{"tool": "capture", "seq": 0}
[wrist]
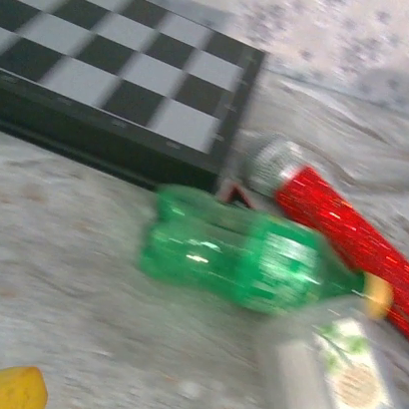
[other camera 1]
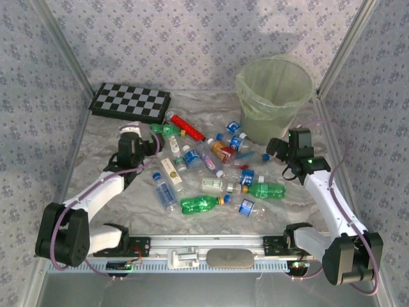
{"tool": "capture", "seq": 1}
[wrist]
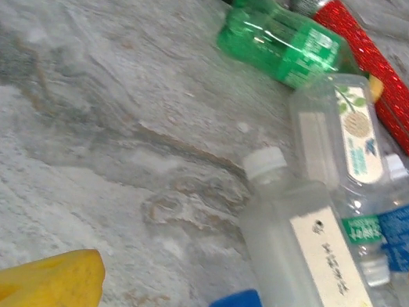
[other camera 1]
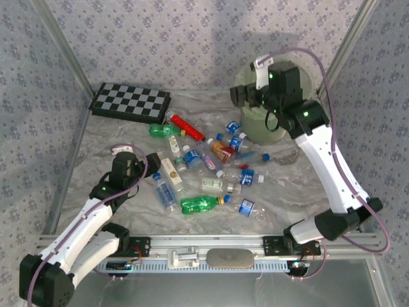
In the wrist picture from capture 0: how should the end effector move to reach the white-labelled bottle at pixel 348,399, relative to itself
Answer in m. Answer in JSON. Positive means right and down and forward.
{"right_m": 0.053, "down_m": 0.078, "forward_m": 0.067}
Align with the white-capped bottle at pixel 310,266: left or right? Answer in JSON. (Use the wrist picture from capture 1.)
{"estimate": "right"}
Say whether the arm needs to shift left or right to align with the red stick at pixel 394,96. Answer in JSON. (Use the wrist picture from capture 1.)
{"estimate": "right"}
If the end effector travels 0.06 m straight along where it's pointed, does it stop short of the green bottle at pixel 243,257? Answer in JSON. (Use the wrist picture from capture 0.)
{"estimate": true}
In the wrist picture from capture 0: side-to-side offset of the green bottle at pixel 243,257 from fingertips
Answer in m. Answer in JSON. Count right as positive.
{"right_m": 0.003}
